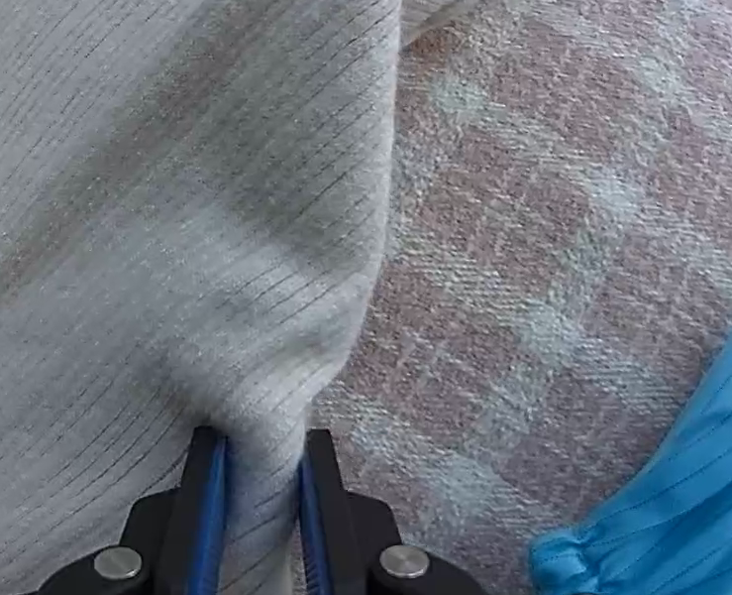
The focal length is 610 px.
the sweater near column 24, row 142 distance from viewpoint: 0.118 m
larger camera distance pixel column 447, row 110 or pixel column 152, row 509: pixel column 447, row 110
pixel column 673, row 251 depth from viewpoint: 0.114 m
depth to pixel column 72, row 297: 0.114 m
